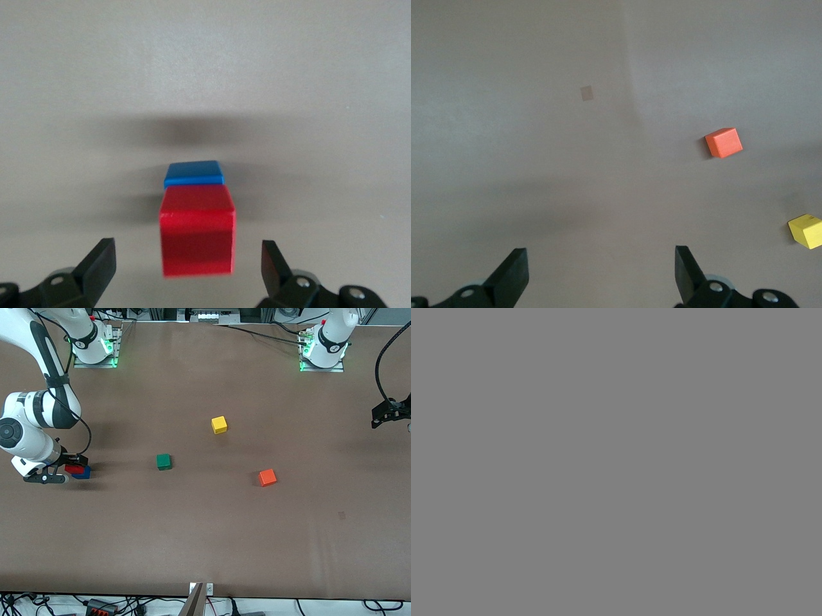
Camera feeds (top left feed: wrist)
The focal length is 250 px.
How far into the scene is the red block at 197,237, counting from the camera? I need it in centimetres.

16.3cm

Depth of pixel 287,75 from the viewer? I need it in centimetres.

23.4cm

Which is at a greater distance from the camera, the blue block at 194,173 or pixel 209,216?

the blue block at 194,173

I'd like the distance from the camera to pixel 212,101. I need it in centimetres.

23.6cm

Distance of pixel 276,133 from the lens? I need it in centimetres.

24.7cm

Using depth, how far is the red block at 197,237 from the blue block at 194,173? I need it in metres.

0.066m

